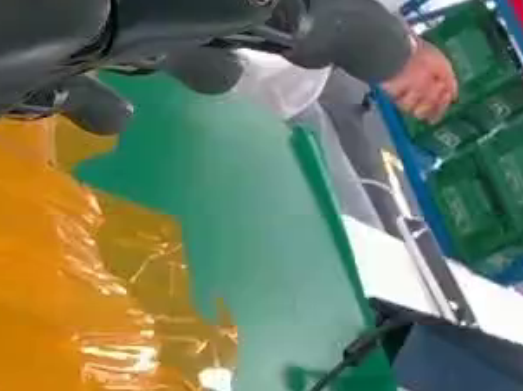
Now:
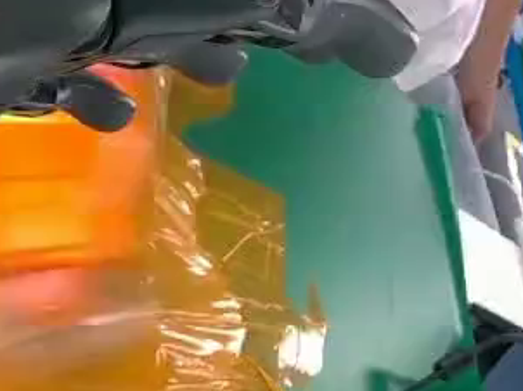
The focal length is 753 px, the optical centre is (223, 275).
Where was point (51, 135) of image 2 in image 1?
out of view
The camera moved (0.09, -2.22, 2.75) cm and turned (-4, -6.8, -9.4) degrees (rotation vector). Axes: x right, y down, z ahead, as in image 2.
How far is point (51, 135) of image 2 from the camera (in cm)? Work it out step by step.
Same point in image 1: out of view, so can't triangulate
Depth ≈ 33.3 cm
